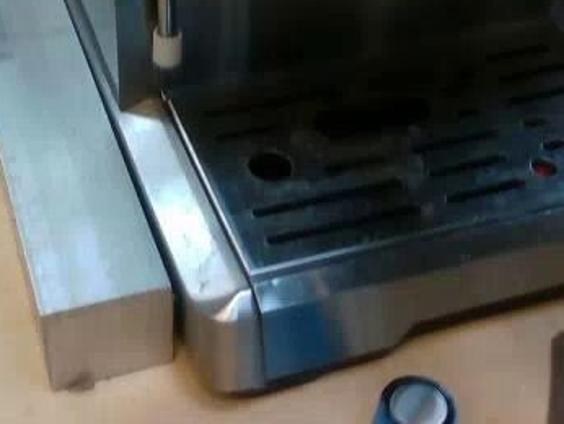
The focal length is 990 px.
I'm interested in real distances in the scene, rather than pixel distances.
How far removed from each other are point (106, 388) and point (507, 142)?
0.659 ft

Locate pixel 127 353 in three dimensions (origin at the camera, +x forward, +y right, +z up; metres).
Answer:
(0.394, -0.062, -0.057)

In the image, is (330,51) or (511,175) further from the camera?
(330,51)

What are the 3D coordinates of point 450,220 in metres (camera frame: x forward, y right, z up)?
(0.402, 0.067, -0.003)

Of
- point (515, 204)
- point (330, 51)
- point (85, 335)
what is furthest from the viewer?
point (330, 51)

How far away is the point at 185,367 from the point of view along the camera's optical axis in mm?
409

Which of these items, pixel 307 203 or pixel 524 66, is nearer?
pixel 307 203

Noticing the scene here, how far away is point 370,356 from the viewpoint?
0.422m

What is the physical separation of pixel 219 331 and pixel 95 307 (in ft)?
0.155

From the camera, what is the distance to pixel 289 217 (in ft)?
1.296

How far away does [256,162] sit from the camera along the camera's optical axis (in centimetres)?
42.1

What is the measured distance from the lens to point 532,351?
43.1cm

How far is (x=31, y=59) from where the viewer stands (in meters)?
0.462

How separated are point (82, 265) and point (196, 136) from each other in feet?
0.267

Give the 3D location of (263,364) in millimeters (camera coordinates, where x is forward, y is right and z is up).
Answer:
(383, -7, -59)

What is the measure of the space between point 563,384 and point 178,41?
319 mm

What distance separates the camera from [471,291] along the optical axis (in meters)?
0.409

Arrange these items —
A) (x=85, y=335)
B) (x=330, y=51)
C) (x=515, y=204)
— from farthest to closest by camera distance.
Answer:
(x=330, y=51) → (x=515, y=204) → (x=85, y=335)

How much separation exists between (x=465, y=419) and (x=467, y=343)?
3.8 centimetres

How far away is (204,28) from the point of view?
0.421 m

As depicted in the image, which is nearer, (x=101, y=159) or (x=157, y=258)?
(x=157, y=258)

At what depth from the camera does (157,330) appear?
1.277ft

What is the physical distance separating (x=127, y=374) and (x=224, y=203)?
0.266ft
